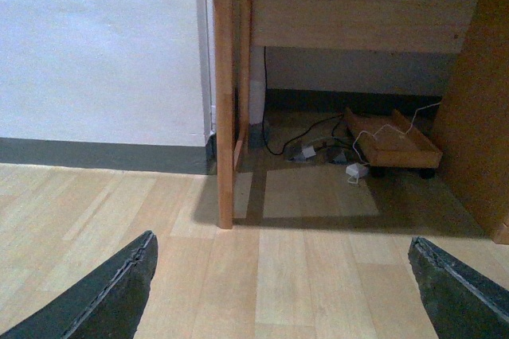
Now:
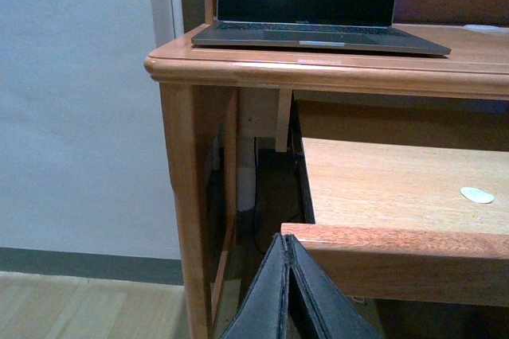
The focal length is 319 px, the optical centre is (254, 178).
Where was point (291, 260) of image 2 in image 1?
on the gripper
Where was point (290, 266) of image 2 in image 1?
on the gripper
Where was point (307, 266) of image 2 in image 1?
on the gripper
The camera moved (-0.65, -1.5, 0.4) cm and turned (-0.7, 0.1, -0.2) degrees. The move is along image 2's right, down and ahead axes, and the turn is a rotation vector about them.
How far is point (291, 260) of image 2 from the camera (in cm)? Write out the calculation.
Same point in image 1: it moves with the camera, so can't triangulate
Depth ≈ 8.5 cm
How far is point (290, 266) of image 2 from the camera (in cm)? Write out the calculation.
Same point in image 1: it moves with the camera, so can't triangulate
Depth ≈ 8.3 cm
